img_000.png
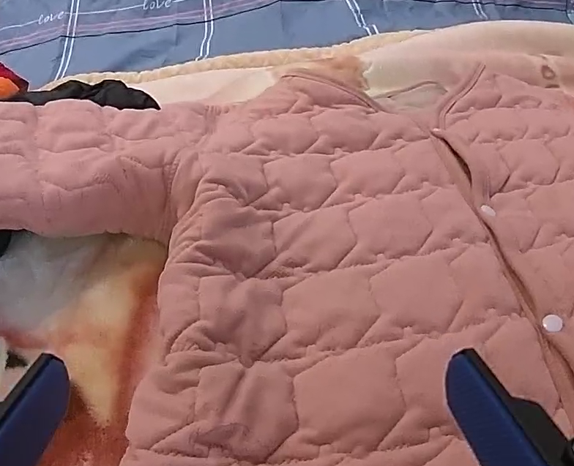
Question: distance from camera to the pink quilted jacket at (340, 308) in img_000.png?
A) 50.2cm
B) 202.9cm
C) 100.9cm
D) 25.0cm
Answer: D

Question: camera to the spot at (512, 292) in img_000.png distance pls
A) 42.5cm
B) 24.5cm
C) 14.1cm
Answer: B

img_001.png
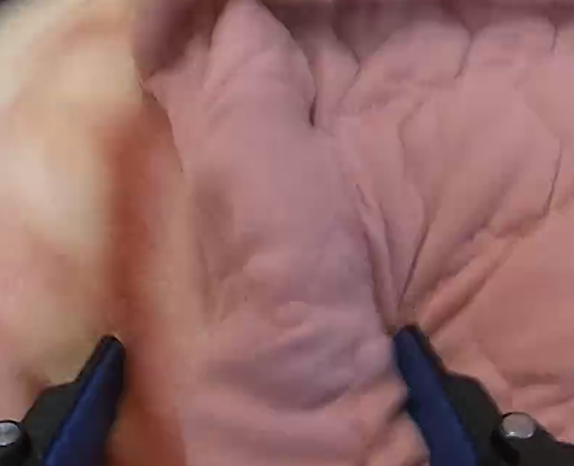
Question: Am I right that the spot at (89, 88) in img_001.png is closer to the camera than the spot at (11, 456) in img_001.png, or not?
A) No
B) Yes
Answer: A

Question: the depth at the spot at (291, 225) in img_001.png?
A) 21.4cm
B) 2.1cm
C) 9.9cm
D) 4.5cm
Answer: C

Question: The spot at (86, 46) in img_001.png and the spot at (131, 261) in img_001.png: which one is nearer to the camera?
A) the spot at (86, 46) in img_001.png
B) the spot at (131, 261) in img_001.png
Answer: B

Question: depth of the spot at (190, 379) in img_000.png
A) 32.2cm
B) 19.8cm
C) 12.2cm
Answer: B

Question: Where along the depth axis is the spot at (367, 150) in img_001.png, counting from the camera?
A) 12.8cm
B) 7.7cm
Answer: A

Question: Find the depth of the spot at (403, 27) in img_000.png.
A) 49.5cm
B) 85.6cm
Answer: B

